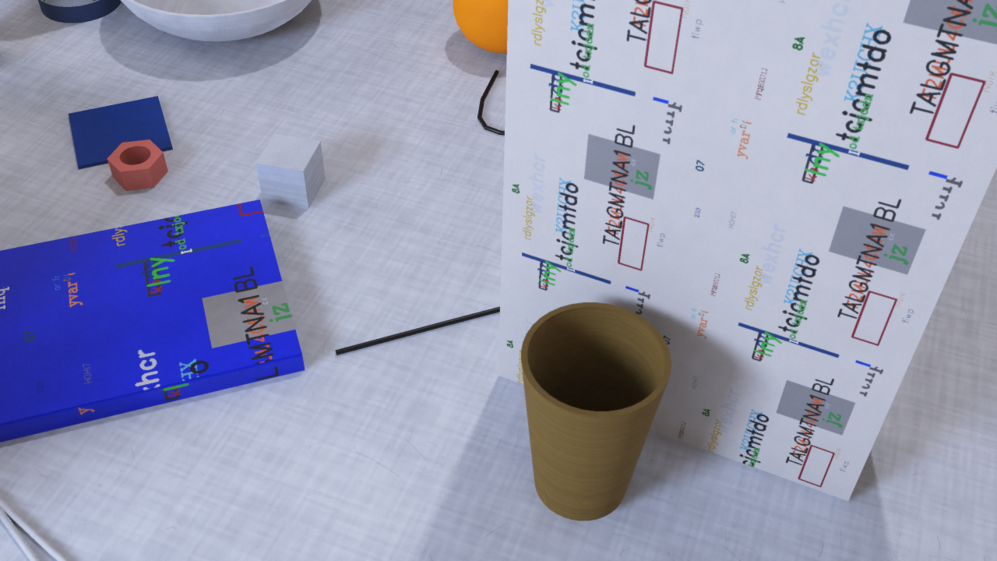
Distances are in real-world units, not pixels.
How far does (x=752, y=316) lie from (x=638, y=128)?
0.111 metres

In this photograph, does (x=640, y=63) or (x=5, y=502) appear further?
(x=5, y=502)

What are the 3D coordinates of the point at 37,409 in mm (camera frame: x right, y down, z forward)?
(-250, 70, 583)

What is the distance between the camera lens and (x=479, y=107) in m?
0.801

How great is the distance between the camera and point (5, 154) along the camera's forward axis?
0.757 meters

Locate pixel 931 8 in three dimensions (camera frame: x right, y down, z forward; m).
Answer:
(0.152, -0.095, 0.377)

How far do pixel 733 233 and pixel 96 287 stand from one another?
386 mm

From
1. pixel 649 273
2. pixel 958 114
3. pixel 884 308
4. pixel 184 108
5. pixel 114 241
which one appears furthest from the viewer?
pixel 184 108

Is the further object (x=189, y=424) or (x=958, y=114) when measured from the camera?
(x=189, y=424)

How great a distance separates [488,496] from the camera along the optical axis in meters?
0.565

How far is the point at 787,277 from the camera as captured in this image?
48.4cm

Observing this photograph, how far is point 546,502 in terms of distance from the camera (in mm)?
559

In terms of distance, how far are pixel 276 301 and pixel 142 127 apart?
0.220m

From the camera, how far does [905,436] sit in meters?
0.597

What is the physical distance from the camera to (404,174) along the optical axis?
74.9 centimetres

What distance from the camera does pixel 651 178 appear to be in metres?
0.479

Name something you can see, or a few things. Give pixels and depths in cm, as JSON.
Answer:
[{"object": "tile", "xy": [117, 129], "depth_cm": 77.4}, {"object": "cup", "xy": [593, 377], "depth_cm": 55.3}]

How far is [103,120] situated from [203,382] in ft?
0.908
